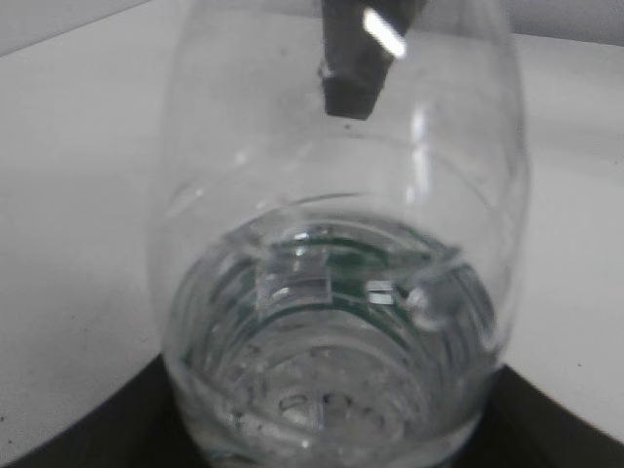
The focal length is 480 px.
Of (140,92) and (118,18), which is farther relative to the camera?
(118,18)

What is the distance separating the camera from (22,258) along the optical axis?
0.198 metres

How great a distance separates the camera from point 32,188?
24.1 cm

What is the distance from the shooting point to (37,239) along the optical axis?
0.686 feet

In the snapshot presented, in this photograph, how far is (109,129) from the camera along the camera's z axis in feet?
0.977

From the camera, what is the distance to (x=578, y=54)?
1.431ft

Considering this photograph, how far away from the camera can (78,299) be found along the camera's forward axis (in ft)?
0.599

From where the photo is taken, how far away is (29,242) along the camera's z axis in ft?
0.680

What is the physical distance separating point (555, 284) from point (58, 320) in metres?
0.195

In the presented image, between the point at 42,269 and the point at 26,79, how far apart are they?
219 millimetres

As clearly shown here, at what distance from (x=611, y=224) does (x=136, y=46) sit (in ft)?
1.226

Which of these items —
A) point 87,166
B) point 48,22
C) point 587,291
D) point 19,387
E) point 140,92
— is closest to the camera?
point 19,387

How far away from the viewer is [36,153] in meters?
0.269

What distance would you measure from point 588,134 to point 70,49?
396mm

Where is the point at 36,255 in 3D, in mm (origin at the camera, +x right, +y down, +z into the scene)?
(-114, 16, 200)

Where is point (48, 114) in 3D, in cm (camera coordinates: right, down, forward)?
(-16.8, -6.6, 30.9)

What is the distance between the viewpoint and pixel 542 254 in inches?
8.53

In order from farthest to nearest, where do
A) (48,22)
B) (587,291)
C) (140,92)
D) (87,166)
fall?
(48,22), (140,92), (87,166), (587,291)

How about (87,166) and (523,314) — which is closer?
(523,314)

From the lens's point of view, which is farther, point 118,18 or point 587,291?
point 118,18

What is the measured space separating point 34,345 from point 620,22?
59.4 cm

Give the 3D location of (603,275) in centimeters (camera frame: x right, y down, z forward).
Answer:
(12.5, 2.5, 20.8)

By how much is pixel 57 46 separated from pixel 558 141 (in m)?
0.391
